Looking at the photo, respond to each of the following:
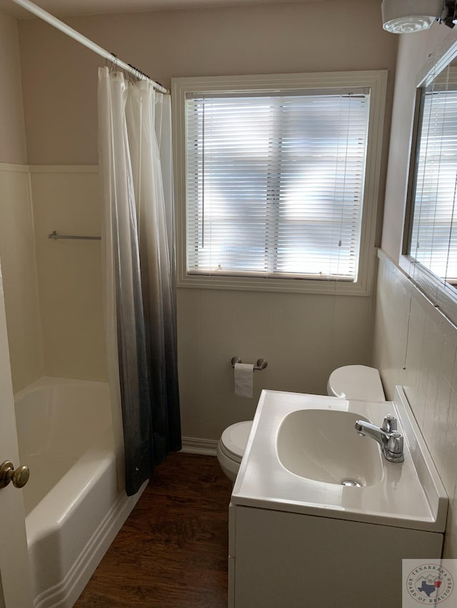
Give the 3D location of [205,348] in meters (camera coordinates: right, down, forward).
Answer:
(-0.14, 0.28, 2.95)

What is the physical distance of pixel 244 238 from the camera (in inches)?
110

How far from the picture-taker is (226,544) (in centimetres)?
227

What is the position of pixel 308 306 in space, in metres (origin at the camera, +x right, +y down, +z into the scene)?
(0.47, 0.02, 2.76)

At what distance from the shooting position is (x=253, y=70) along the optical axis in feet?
8.46

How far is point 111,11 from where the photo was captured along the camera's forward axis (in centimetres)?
263

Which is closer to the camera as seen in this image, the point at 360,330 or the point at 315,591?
the point at 315,591

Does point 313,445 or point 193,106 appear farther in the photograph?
point 193,106

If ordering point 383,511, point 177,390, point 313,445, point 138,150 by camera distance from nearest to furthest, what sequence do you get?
point 383,511 → point 313,445 → point 138,150 → point 177,390

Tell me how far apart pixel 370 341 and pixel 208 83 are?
5.61 ft

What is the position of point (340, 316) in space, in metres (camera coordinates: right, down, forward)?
(0.64, 0.07, 2.74)

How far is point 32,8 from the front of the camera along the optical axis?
1562mm

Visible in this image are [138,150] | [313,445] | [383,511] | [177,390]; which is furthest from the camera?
[177,390]

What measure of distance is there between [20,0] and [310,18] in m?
1.56

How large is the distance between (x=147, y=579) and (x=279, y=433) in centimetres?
103

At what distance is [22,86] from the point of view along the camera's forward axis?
112 inches

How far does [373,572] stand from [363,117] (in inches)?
85.0

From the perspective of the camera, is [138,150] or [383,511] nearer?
[383,511]

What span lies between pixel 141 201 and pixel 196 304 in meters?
0.77

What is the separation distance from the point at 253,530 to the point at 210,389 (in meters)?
1.74

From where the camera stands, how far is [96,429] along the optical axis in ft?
9.49

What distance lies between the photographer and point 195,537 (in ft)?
7.59

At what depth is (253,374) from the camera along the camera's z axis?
287 centimetres
